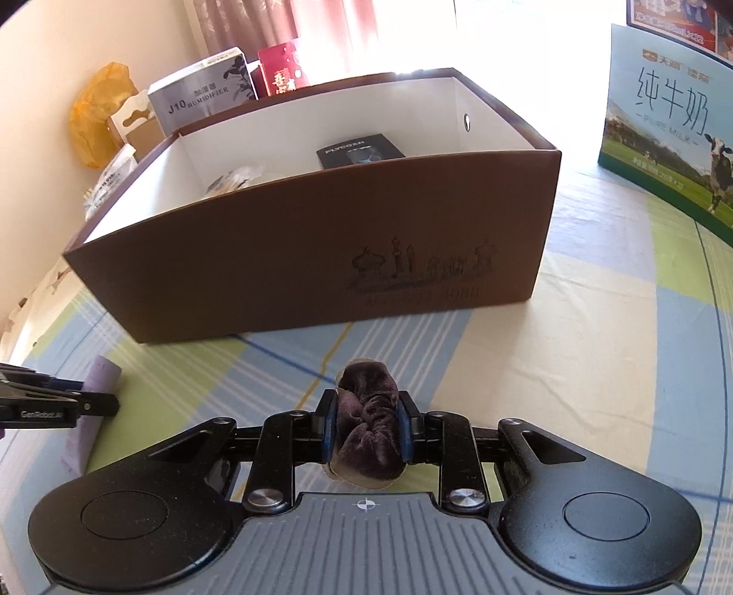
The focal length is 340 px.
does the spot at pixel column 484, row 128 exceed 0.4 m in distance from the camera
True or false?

false

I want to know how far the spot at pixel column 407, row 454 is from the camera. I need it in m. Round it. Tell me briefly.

Its depth is about 0.10 m.

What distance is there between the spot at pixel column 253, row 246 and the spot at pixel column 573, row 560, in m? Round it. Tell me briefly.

About 0.20 m apart.

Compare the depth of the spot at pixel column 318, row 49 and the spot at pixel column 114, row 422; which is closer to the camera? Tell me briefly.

I'd say the spot at pixel column 114, row 422.

